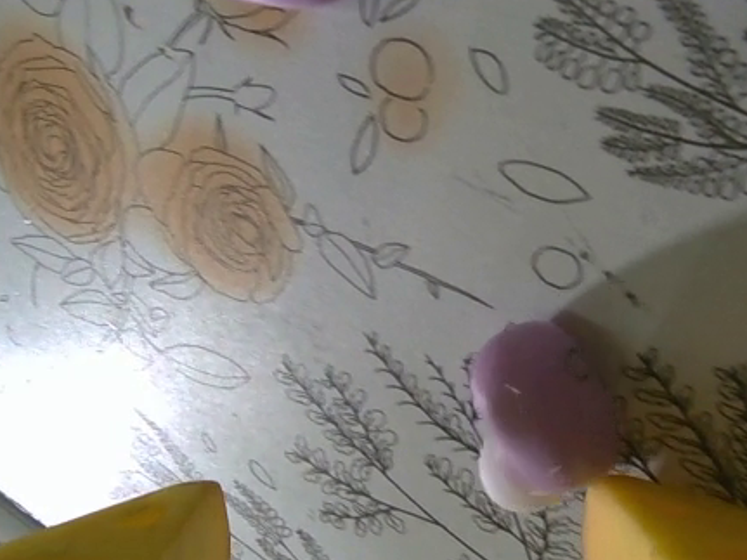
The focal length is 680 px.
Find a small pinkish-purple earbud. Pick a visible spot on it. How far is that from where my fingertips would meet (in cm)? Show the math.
Where the fingertips would meet: at (407, 512), depth ≈ 9.3 cm
Small pinkish-purple earbud: at (541, 401), depth ≈ 8.4 cm
Forward = object depth − fingertip depth = 8.4 − 9.3 = -0.9 cm
Right of the fingertips ≈ 1.7 cm
Down from the fingertips ≈ -1.7 cm
Straight-line distance = √(forward² + right² + down²) = √((-0.9)² + 1.7² + (-1.7)²) = 2.6 cm
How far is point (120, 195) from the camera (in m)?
0.121
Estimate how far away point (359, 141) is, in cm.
9.4
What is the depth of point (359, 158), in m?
0.095
